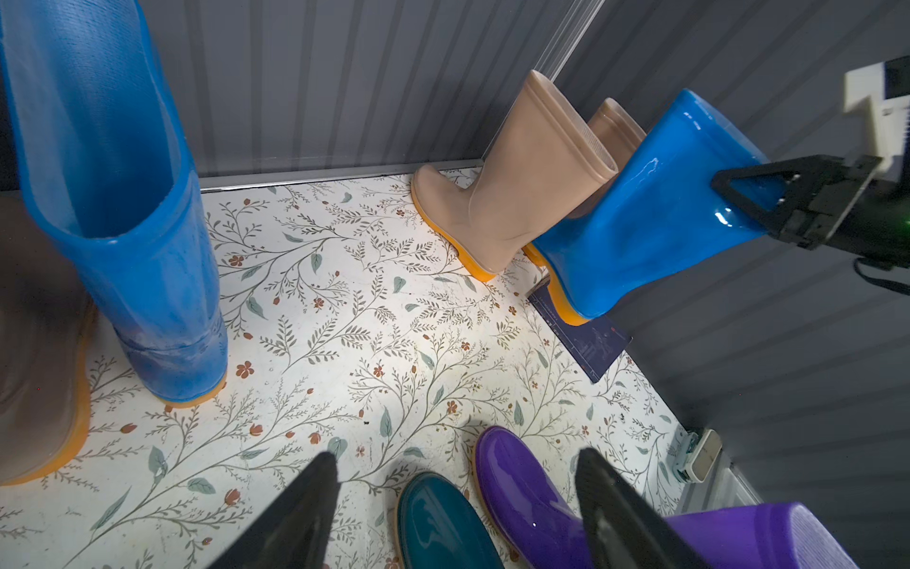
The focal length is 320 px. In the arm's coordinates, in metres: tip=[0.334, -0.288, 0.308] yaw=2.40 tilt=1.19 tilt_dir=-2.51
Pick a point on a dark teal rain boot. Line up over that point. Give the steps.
Dark teal rain boot: pixel (443, 538)
Spot straight below the gripper: (319, 528)
Gap right in the image ≈ 0.107 m
Gap up in the image ≈ -0.007 m
Image right, in the arm's axes = (cos(yaw), sin(yaw)) = (cos(2.40), sin(2.40)) = (-0.737, 0.675)
Image up, in the arm's axes = (-sin(yaw), cos(yaw)) = (-0.675, -0.737)
Move = gap right × image right + gap up × image up = 0.107 × (-0.737, 0.675) + (-0.007) × (-0.675, -0.737) = (-0.074, 0.077) m
New position = tip + move = (0.334, -0.288) + (-0.074, 0.077) = (0.260, -0.211) m
Distance to move = √((-0.074)² + 0.077²) = 0.107 m
Already lined up (within 0.02 m)? 0.107 ≥ 0.02, so no
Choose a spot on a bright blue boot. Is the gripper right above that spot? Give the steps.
Bright blue boot: pixel (661, 222)
Spot straight below the gripper: (319, 528)
Gap right in the image ≈ 0.288 m
Gap up in the image ≈ 0.270 m
Image right, in the arm's axes = (cos(yaw), sin(yaw)) = (cos(2.40), sin(2.40)) = (-0.737, 0.675)
Image up, in the arm's axes = (-sin(yaw), cos(yaw)) = (-0.675, -0.737)
Move = gap right × image right + gap up × image up = 0.288 × (-0.737, 0.675) + 0.270 × (-0.675, -0.737) = (-0.395, -0.005) m
New position = tip + move = (0.334, -0.288) + (-0.395, -0.005) = (-0.061, -0.293) m
Distance to move = √((-0.395)² + (-0.005)²) = 0.395 m
Lined up (within 0.02 m)? 0.395 ≥ 0.02, so no
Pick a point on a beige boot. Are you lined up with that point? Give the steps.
Beige boot: pixel (548, 164)
Spot straight below the gripper: (319, 528)
Gap right in the image ≈ 0.162 m
Gap up in the image ≈ 0.345 m
Image right, in the arm's axes = (cos(yaw), sin(yaw)) = (cos(2.40), sin(2.40)) = (-0.737, 0.675)
Image up, in the arm's axes = (-sin(yaw), cos(yaw)) = (-0.675, -0.737)
Move = gap right × image right + gap up × image up = 0.162 × (-0.737, 0.675) + 0.345 × (-0.675, -0.737) = (-0.352, -0.145) m
New position = tip + move = (0.334, -0.288) + (-0.352, -0.145) = (-0.018, -0.433) m
Distance to move = √((-0.352)² + (-0.145)²) = 0.381 m
Lined up (within 0.02 m)? 0.381 ≥ 0.02, so no
